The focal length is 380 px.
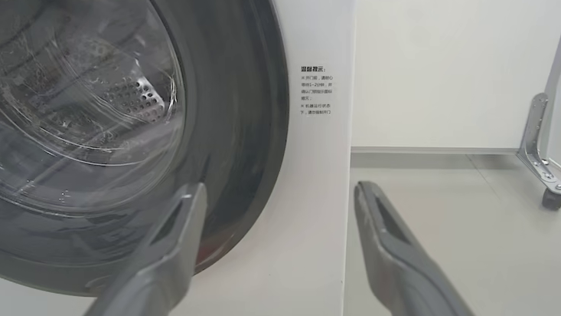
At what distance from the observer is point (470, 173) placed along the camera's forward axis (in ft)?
3.700

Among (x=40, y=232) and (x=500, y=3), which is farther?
(x=500, y=3)

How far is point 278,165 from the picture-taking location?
38.7 centimetres

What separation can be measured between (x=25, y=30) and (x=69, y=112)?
0.305ft

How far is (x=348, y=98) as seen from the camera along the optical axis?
37.9 centimetres

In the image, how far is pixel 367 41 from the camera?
3.186ft

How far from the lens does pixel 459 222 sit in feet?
3.010

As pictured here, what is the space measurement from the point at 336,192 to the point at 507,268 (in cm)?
56.6

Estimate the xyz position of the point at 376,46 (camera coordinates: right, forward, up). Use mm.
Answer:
(240, 971, 278)

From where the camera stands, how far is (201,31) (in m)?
0.338

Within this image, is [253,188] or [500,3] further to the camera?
[500,3]

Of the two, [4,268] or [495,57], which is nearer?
[4,268]

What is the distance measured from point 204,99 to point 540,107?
3.211 feet

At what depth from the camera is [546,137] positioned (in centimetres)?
103.5

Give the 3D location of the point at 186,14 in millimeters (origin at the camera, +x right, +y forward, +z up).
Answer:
(-80, 336, 121)

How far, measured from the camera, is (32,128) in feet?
1.517

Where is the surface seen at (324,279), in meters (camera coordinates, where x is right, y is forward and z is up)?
(0.057, 0.490, -0.160)

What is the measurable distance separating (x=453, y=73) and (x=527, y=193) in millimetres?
392

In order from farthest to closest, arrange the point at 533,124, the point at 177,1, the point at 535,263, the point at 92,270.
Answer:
the point at 533,124
the point at 535,263
the point at 92,270
the point at 177,1

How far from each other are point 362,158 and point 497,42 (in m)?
0.466

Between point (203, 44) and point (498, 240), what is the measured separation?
0.814m

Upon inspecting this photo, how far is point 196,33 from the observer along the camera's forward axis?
1.119ft

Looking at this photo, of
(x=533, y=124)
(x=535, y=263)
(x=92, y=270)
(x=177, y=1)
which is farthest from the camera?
(x=533, y=124)
